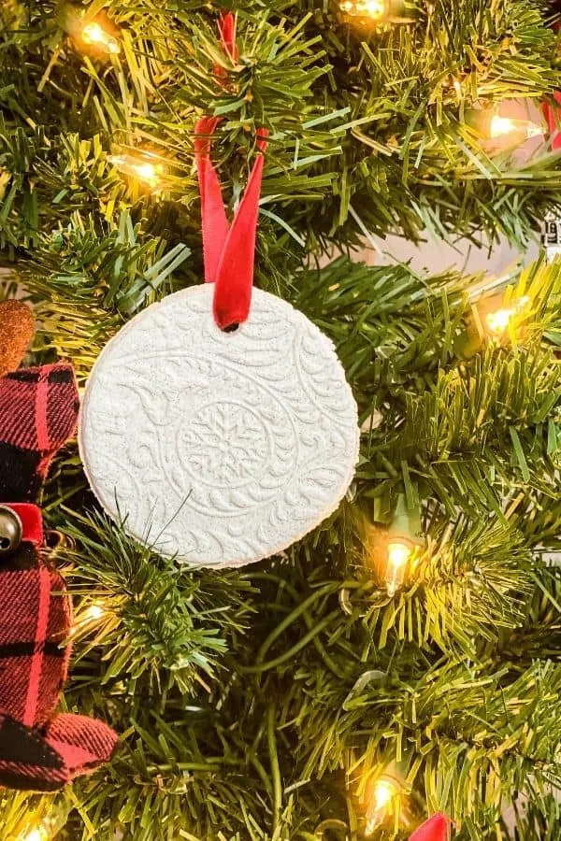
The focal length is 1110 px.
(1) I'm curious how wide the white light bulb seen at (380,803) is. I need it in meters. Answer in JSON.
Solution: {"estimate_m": 0.006}
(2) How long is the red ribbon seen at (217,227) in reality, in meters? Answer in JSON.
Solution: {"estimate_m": 0.082}
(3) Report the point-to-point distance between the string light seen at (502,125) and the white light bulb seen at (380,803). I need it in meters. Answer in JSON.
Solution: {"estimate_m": 0.206}
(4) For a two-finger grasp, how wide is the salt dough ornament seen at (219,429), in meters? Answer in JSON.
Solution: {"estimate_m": 0.076}
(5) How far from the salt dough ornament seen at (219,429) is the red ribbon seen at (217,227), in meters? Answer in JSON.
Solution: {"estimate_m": 0.055}
